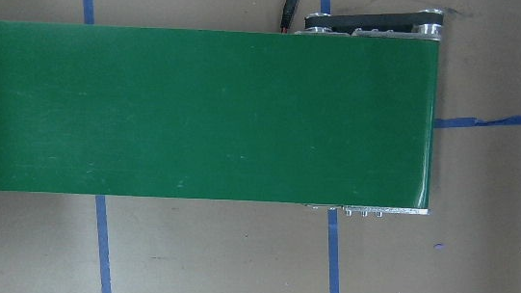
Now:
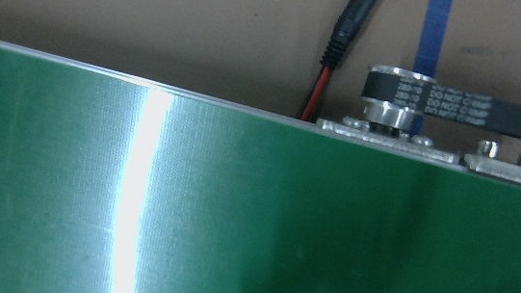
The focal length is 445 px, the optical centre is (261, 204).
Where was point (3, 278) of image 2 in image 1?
[167, 135]
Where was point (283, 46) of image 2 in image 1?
[261, 23]
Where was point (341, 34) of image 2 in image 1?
[287, 11]
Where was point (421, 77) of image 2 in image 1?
[327, 15]
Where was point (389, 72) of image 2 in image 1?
[314, 15]
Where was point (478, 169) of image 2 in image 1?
[354, 34]
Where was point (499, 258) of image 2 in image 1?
[373, 67]
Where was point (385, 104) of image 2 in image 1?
[316, 27]
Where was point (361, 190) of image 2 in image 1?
[317, 53]
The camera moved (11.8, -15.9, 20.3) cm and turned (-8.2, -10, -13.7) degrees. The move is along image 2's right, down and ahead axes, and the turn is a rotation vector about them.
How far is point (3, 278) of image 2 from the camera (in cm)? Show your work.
Same point in image 1: (167, 135)
Lens distortion: small
Without the rotation = (167, 135) rotated by (8.2, 10, 13.7) degrees = (270, 59)
Disparity in x = 270 - 3 = 267 px
Pixels from centre = 270 - 261 = 9 px
Depth = (focal length · move right - pixels from centre · move ahead) / disparity = (445 · 11.8 - 9 · 20.3) / 267 = (5251 - 182.7) / 267 = 5068.3 / 267 = 19.0 cm
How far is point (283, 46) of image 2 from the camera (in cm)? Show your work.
Same point in image 1: (261, 23)
Lens distortion: small
Without the rotation = (261, 23) rotated by (8.2, 10, 13.7) degrees = (397, -46)
Disparity in x = 397 - 283 = 114 px
Pixels from centre = 397 - 261 = 136 px
Depth = (focal length · move right - pixels from centre · move ahead) / disparity = (445 · 11.8 - 136 · 20.3) / 114 = (5251 - 2760.8) / 114 = 2490.2 / 114 = 21.8 cm
